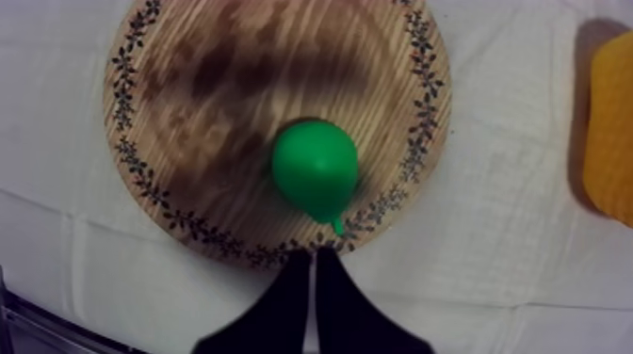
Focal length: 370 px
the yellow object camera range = 27 centimetres
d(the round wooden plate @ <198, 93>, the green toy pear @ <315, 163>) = 12 centimetres
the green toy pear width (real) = 6 centimetres
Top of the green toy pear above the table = 6 centimetres
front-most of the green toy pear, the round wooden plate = The green toy pear
